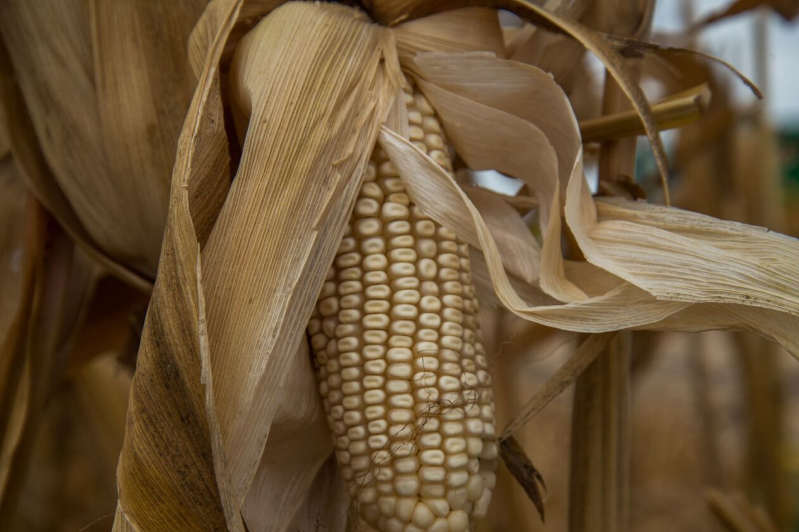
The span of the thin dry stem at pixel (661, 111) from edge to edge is 1 cm.
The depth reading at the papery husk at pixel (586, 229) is 35 cm.
